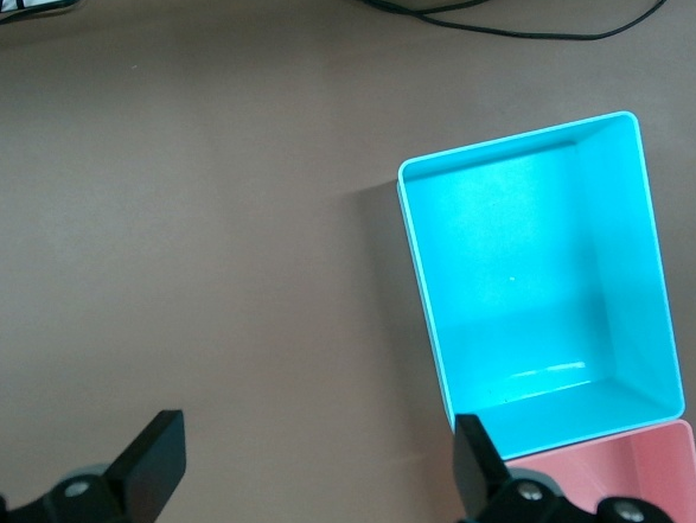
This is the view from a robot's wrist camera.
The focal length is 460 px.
* **camera-to-pixel 517,199 distance:** 21.5 inches
* **depth of pixel 101,205:** 21.3 inches
* **pixel 12,317 observed depth:** 21.7 inches
* **pixel 530,155 to pixel 283,229 dist:** 12.1 inches
* **camera range to pixel 542,359:** 22.2 inches
* **pixel 530,155 depth estimate:** 21.3 inches
